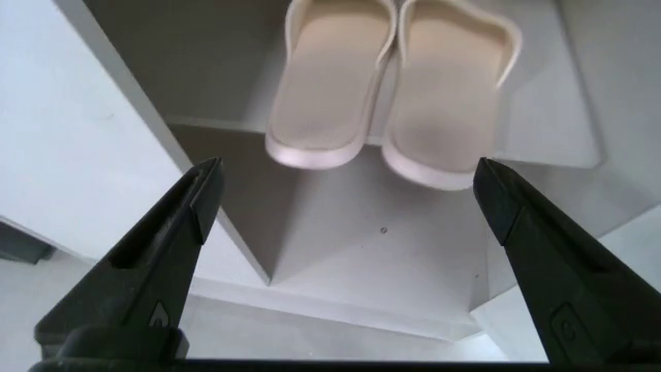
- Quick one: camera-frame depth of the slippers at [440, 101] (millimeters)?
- 252 millimeters.
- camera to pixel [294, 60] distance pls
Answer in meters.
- 0.269 meters.
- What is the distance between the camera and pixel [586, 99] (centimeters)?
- 26.6 centimeters.
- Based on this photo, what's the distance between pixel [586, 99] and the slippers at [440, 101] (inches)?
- 4.8 inches.
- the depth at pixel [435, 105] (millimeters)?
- 251 millimeters.
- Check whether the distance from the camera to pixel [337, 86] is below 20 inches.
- Yes.
